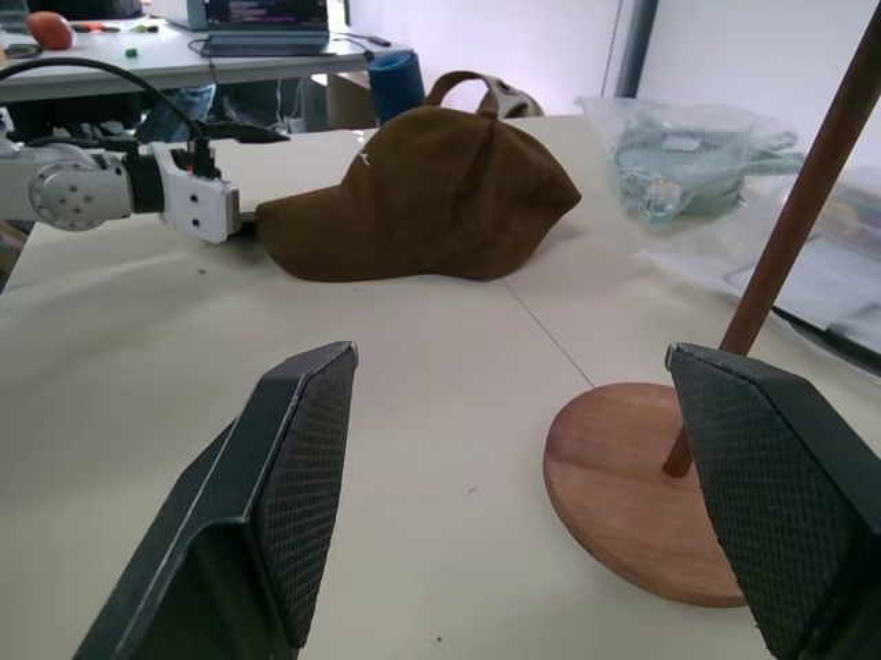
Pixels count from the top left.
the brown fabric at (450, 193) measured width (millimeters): 141
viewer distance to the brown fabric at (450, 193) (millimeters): 470
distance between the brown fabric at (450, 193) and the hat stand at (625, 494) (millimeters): 284
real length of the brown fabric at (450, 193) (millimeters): 236
